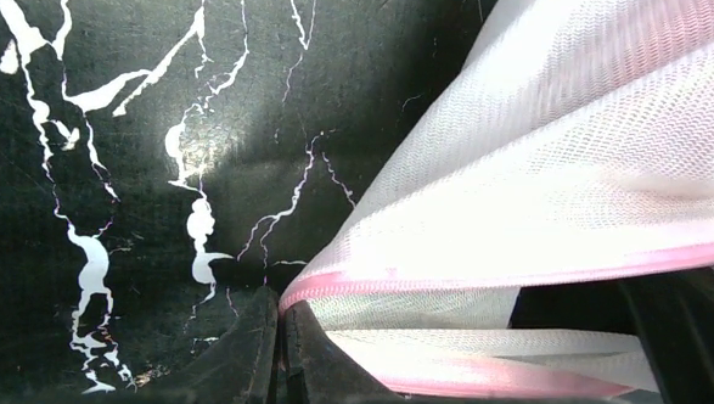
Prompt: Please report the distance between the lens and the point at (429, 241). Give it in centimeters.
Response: Somewhere near 12.8 centimeters.

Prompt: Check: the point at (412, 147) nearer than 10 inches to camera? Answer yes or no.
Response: Yes

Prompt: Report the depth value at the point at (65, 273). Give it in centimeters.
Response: Estimated at 14.1 centimeters.

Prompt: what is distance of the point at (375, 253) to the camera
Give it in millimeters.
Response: 125 millimeters.

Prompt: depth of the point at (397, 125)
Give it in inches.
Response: Around 7.2 inches.

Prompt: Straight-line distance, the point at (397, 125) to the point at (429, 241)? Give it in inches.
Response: Close to 2.5 inches.

